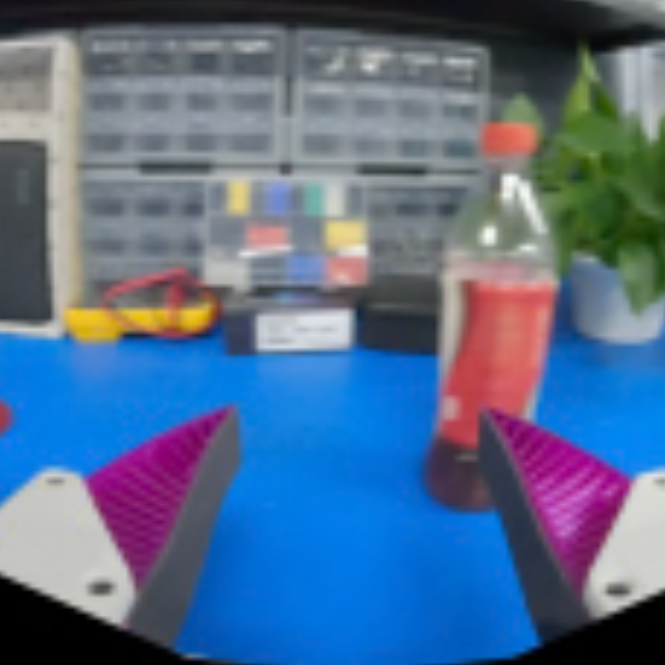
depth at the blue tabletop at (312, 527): 289 millimetres
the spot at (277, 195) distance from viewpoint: 588 millimetres
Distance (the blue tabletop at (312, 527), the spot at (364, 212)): 417 millimetres
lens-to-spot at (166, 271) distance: 609 millimetres
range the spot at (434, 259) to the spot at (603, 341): 261 millimetres
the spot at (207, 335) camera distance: 605 millimetres
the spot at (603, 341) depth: 589 millimetres
